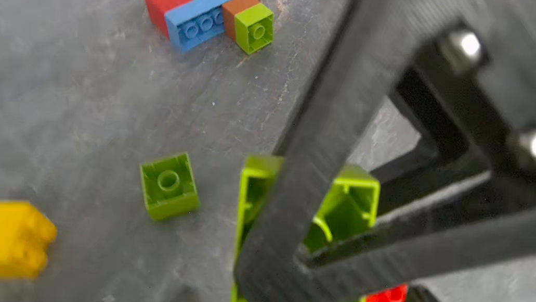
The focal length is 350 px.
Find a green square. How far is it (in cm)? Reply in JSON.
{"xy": [170, 194], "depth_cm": 23.2}
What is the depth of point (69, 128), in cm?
27.2
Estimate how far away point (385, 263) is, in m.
0.071
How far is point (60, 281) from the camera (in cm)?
21.3
